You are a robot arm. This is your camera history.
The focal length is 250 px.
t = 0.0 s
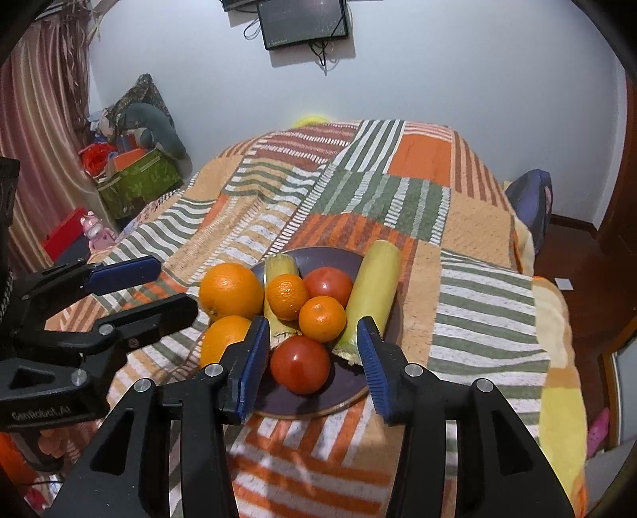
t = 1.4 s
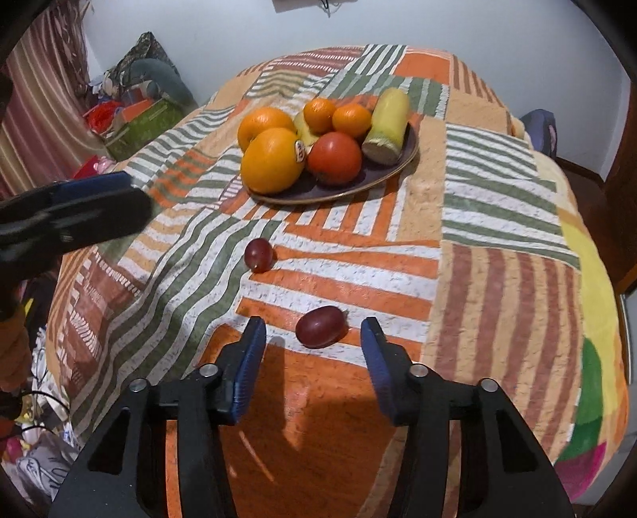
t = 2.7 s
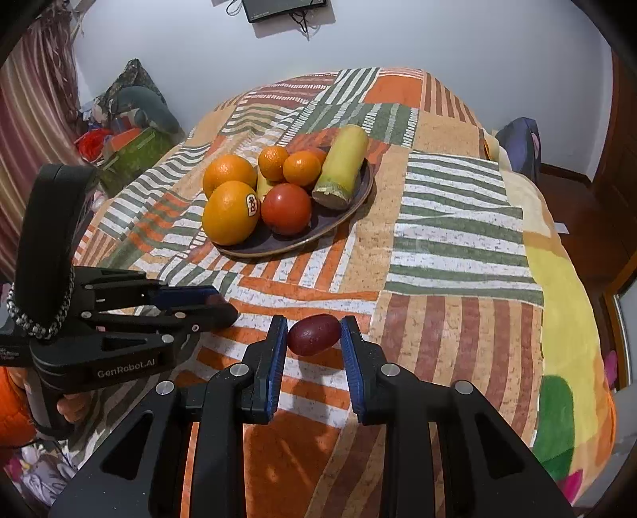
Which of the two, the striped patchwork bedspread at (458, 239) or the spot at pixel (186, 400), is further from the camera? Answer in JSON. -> {"result": "striped patchwork bedspread at (458, 239)"}
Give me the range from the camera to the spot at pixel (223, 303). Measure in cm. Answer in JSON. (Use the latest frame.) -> {"result_cm": 18.3}
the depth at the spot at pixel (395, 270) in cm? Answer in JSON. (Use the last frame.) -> {"result_cm": 18.5}
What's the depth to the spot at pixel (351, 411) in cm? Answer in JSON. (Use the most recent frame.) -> {"result_cm": 12.1}
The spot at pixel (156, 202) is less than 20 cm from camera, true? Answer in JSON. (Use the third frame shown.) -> {"result": false}
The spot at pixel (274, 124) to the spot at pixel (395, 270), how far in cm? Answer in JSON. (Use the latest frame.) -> {"result_cm": 41.4}
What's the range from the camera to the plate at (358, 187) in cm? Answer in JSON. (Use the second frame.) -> {"result_cm": 19.8}
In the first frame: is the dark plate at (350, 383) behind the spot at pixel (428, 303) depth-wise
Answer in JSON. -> {"result": false}
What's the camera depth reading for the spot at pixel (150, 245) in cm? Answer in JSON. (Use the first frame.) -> {"result_cm": 37.9}
